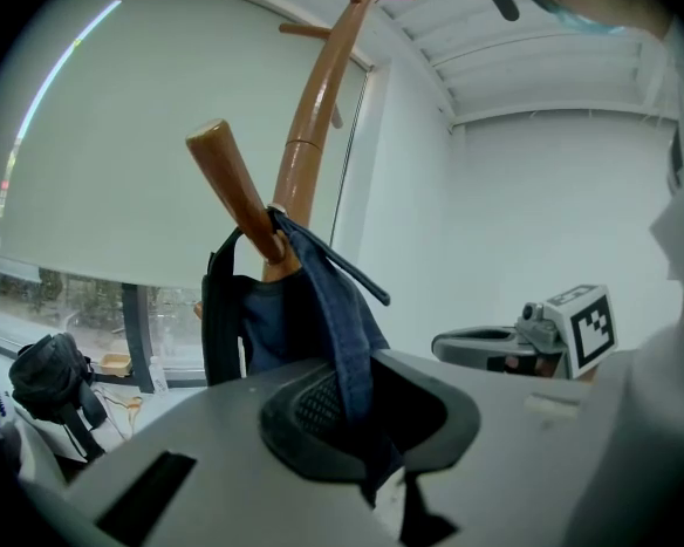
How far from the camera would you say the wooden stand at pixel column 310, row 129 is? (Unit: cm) 11.9 centimeters.
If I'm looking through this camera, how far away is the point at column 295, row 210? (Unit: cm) 12.7 centimeters.
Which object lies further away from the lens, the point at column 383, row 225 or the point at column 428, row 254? The point at column 428, row 254.
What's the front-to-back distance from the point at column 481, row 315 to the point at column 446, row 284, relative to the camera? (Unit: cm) 23.6 centimeters.
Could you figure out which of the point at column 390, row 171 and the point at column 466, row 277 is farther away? The point at column 466, row 277.
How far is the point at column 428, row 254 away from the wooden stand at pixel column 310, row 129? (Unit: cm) 128.5 centimeters.
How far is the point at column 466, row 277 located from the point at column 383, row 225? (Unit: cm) 91.7 centimeters.
